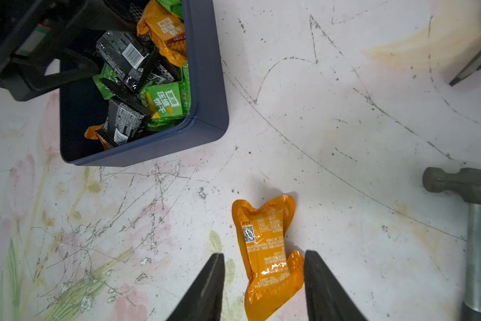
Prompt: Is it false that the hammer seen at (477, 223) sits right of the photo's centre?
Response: no

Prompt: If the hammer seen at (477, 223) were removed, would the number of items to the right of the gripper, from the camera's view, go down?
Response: yes

